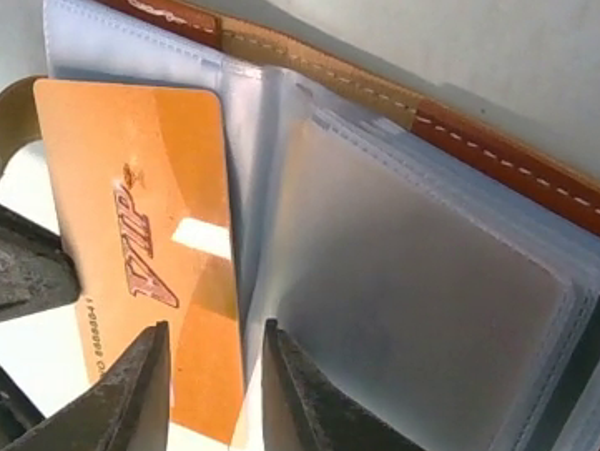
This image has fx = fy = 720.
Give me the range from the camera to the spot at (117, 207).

16.2 centimeters

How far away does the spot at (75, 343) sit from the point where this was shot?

26.2 centimeters

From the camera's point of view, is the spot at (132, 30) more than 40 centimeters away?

no

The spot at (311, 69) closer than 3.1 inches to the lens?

no

